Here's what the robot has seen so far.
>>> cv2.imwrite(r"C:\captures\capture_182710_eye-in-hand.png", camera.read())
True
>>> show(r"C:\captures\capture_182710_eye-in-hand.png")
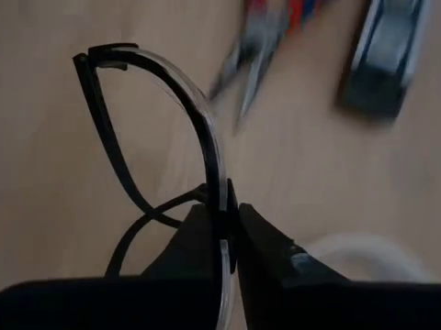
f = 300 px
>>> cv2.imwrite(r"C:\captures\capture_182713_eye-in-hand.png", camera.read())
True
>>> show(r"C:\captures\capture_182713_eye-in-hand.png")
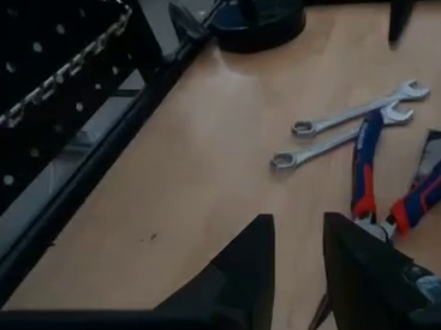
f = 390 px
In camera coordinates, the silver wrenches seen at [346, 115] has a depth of 0.359 m.
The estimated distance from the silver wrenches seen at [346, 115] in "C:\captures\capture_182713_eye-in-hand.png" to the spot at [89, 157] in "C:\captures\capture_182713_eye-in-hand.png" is 0.251 m.
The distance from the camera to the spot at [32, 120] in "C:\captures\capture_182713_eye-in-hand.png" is 0.346 m.
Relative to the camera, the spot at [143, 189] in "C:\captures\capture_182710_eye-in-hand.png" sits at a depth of 0.180 m.
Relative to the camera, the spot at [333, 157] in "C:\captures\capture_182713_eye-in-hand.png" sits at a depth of 0.330 m.
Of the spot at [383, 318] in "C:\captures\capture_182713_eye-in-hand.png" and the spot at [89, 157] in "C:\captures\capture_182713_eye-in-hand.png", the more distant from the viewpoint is the spot at [89, 157] in "C:\captures\capture_182713_eye-in-hand.png".
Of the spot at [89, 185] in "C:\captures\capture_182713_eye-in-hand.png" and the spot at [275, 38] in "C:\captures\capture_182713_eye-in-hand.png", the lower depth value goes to the spot at [89, 185] in "C:\captures\capture_182713_eye-in-hand.png".
